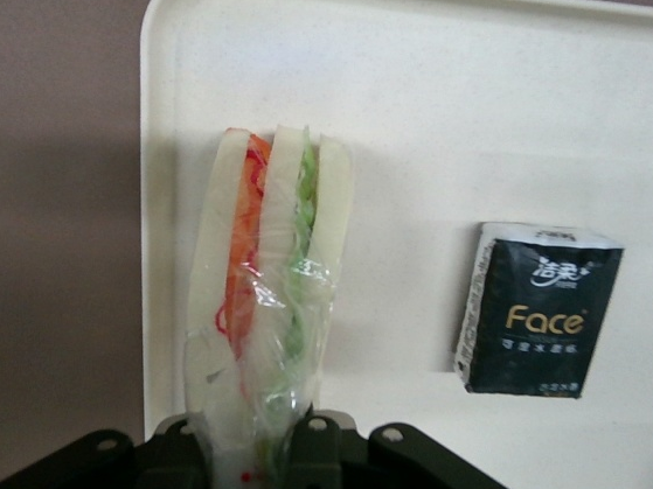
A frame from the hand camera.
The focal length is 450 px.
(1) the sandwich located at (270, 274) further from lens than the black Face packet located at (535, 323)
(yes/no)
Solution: No.
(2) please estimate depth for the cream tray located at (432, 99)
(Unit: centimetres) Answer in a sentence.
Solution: From where the picture was taken, the cream tray located at (432, 99) is about 19.0 cm away.
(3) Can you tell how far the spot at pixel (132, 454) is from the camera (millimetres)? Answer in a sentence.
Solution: The camera is separated from the spot at pixel (132, 454) by 110 mm.
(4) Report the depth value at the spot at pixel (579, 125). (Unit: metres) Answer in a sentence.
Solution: Looking through the camera, the spot at pixel (579, 125) is about 0.194 m away.
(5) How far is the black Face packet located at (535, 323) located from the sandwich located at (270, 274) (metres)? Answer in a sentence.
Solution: The straight-line distance between the black Face packet located at (535, 323) and the sandwich located at (270, 274) is 0.117 m.
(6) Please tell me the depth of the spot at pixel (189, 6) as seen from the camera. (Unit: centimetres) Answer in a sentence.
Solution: The distance from the camera to the spot at pixel (189, 6) is 17.7 cm.
